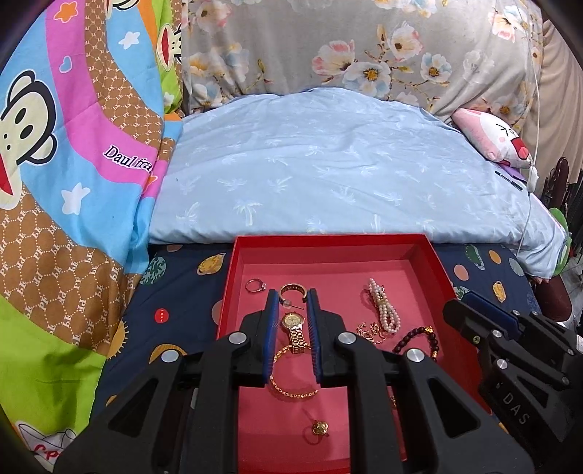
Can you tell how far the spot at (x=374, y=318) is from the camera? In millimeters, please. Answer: 232 mm
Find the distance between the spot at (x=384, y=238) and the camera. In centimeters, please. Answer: 26.3 cm
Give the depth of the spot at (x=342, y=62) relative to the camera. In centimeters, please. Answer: 72.4 cm
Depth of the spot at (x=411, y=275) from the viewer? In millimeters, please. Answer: 272 mm
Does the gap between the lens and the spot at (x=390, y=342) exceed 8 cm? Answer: yes
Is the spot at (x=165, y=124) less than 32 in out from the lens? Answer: yes
